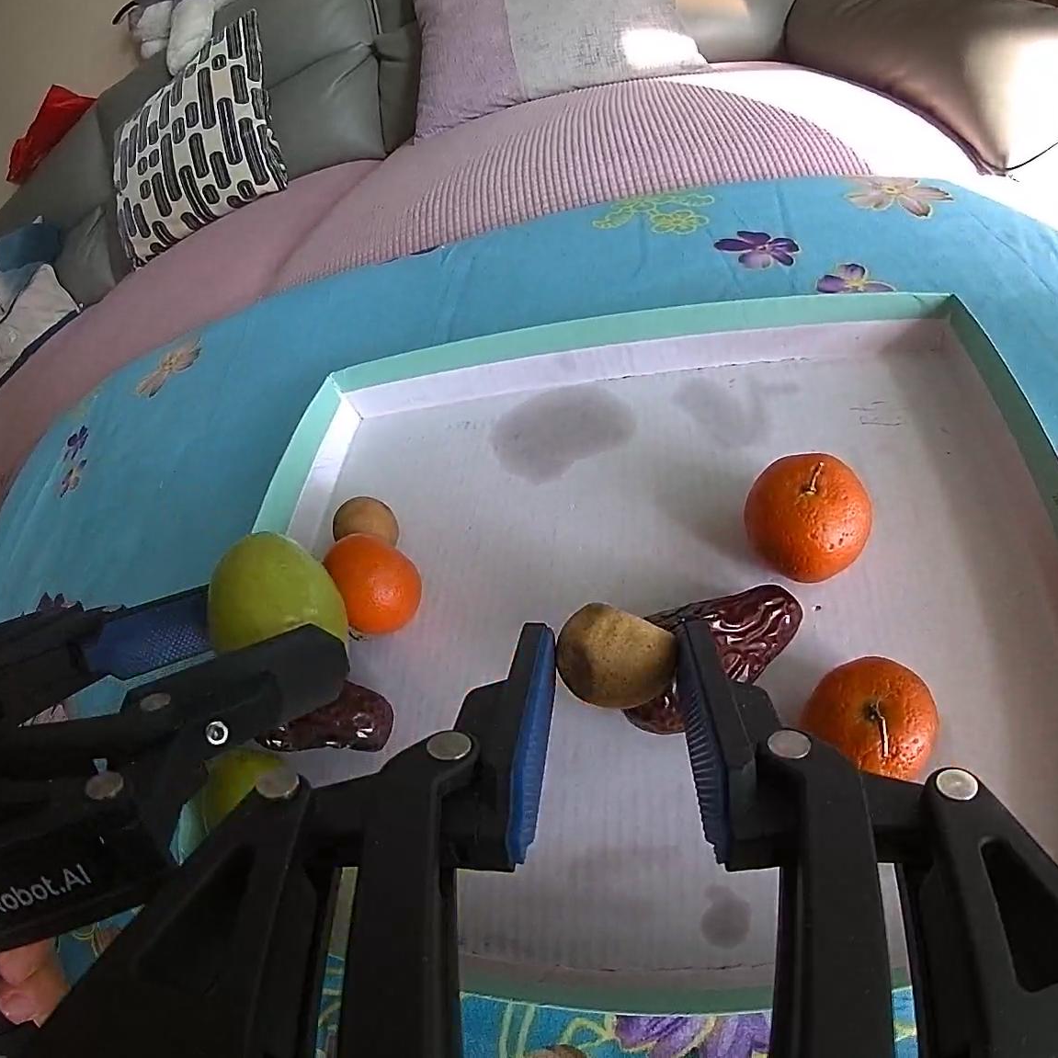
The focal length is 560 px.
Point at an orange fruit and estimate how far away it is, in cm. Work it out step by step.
Position in the image: (808, 512)
Edge pixels: (764, 559), (852, 471)
Size in the image = √((852 − 764)² + (559 − 471)²) = 124 px
True size ≈ 3.6 cm
Distance = focal length × true size / size in the image = 560 × 3.6 / 124 = 16.3 cm
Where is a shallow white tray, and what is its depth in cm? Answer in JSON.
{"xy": [553, 479], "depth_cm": 21.2}
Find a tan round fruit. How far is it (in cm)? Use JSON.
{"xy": [359, 516], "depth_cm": 19.2}
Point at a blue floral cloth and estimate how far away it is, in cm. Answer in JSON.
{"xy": [124, 507], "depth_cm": 27.7}
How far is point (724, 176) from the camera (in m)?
0.385
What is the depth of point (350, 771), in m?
0.156
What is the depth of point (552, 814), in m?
0.141
